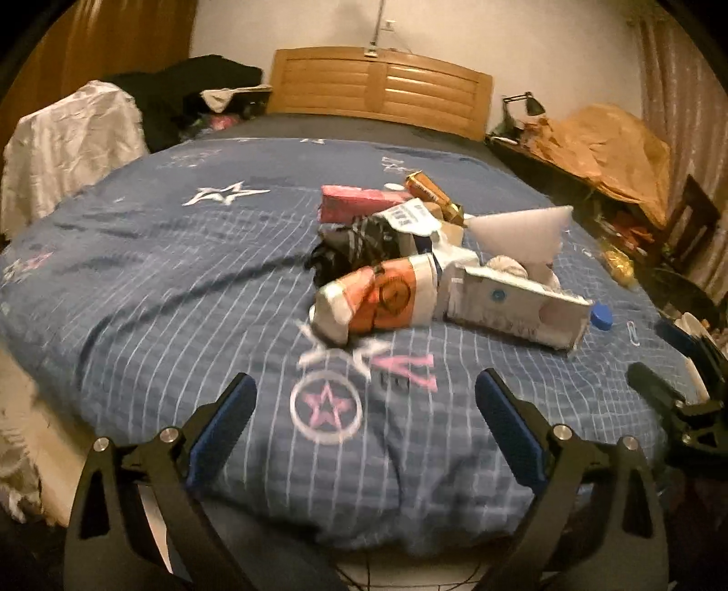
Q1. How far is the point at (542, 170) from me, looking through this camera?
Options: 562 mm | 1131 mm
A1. 1131 mm

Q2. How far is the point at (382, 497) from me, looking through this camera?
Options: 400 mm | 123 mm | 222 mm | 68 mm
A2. 123 mm

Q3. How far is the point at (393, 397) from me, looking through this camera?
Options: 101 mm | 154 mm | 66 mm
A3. 154 mm

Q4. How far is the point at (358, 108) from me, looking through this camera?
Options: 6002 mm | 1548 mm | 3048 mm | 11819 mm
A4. 1548 mm

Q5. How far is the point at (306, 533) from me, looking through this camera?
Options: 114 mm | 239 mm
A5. 114 mm

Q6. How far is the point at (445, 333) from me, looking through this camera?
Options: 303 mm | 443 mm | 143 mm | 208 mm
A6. 208 mm

